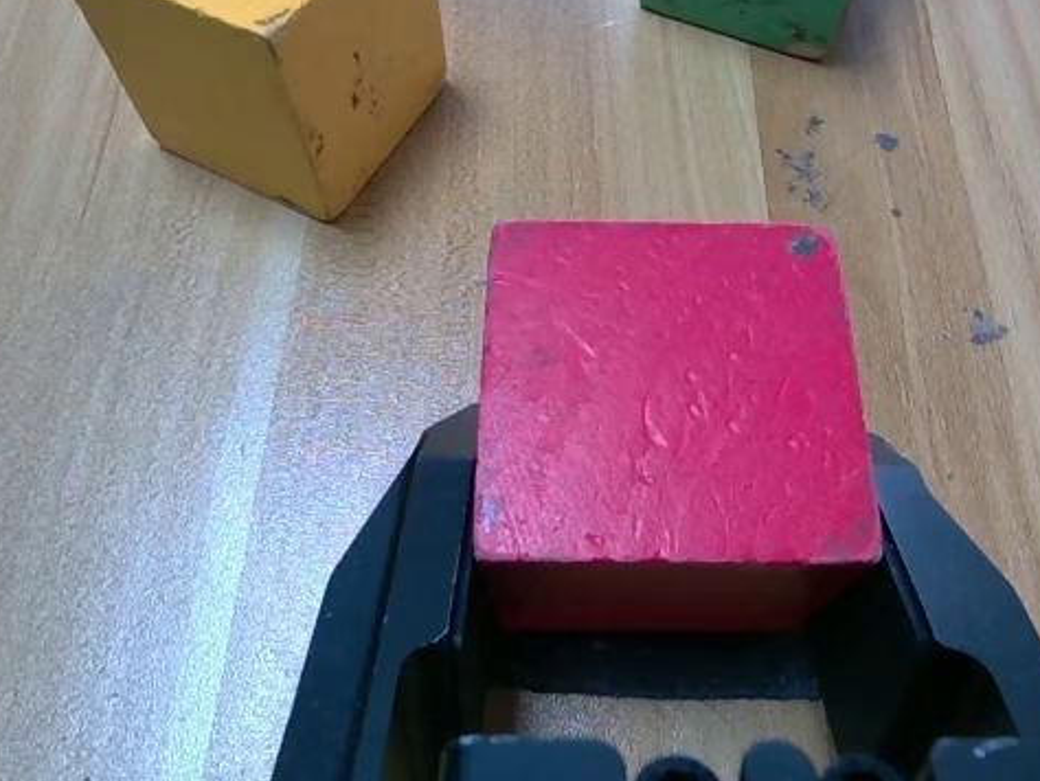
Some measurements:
Q: To increase the gap between the red block located at 676,481 and the yellow block located at 262,9 by moving only the red block located at 676,481, do I sweep it left or right in the image?
A: right
Q: Looking from the camera, where would a wedge on the red block located at 676,481 stop it from drifting sideways into the yellow block located at 262,9, left or right?
A: left
Q: Suppose the image is a map with north at the bottom. Is the yellow block located at 262,9 north of the red block located at 676,481?
A: no
Q: To drag a selection box from the center of the yellow block located at 262,9 to the center of the red block located at 676,481 in top-origin pixel coordinates, would the y displacement be negative or positive?
A: positive
